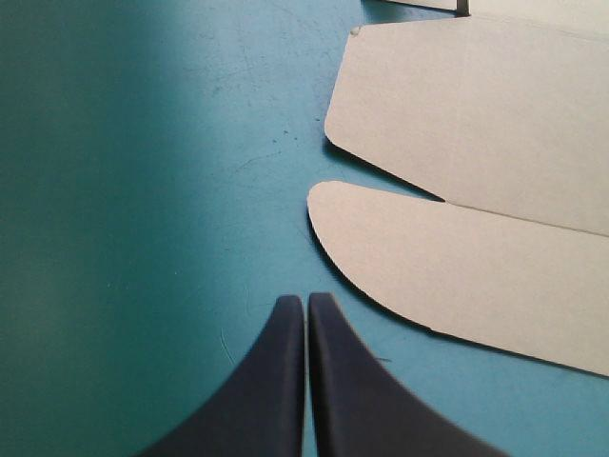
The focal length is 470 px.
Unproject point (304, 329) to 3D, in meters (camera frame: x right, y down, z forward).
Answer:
(0.001, 0.026, 0.099)

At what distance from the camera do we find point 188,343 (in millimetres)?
280

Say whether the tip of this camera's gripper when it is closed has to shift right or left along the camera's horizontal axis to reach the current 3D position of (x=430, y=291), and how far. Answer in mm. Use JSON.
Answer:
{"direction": "right", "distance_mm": 83}

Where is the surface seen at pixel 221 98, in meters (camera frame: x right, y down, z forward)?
(-0.071, -0.094, 0.418)

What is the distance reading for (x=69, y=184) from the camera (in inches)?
13.71

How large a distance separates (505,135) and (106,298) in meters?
0.333

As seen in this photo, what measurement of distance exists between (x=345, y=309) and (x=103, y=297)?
151 millimetres

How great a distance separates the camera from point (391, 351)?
0.283 meters

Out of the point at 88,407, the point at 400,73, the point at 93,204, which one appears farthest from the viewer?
the point at 400,73

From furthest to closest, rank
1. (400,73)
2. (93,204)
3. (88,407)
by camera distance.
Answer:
(400,73)
(93,204)
(88,407)

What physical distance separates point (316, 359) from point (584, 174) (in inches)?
14.19

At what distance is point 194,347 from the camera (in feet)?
0.911

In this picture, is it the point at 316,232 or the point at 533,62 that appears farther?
the point at 533,62

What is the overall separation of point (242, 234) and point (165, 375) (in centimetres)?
10.4

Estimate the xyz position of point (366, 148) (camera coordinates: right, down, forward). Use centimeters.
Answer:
(5.4, -4.7, 38.7)

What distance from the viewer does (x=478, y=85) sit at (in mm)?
440

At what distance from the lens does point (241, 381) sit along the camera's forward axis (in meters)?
0.079

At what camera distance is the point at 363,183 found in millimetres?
365

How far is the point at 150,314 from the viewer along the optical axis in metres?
0.289

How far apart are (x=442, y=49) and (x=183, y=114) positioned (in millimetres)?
265

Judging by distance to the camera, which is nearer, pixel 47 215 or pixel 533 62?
pixel 47 215

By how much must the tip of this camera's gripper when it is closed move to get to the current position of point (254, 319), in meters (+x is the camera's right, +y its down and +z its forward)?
(-0.030, 0.039, 0.171)

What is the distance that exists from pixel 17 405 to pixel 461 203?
309mm

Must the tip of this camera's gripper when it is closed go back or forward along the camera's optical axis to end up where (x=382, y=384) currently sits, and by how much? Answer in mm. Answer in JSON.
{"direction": "back", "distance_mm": 44}

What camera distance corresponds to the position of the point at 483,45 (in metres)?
0.479

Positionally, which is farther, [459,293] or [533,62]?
[533,62]

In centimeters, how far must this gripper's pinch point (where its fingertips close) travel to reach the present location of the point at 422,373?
18.3
